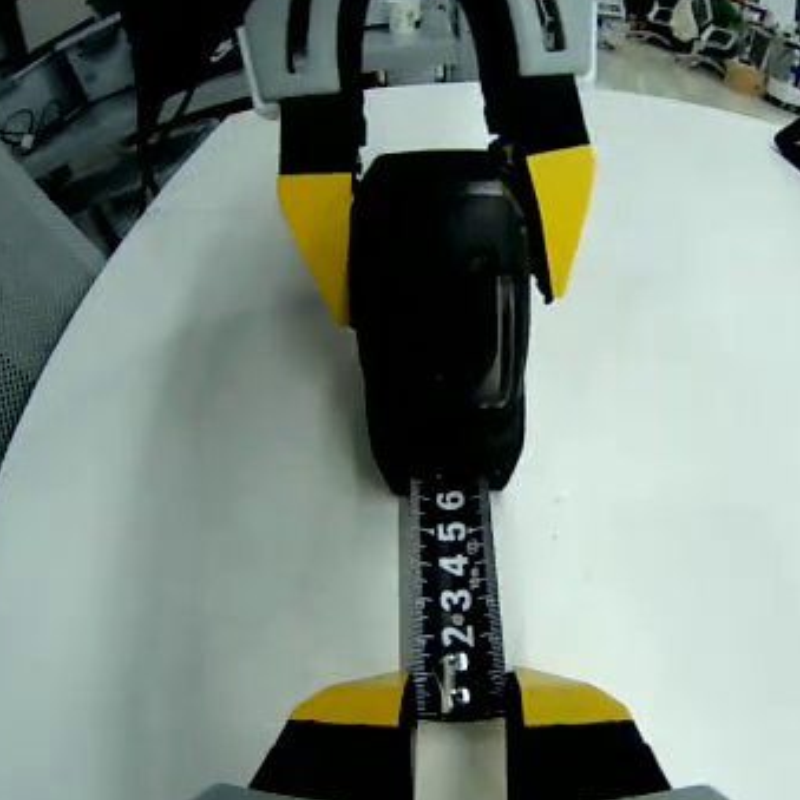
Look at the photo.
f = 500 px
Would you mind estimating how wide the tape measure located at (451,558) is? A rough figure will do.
approx. 2 cm
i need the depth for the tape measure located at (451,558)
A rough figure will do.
approx. 13 cm
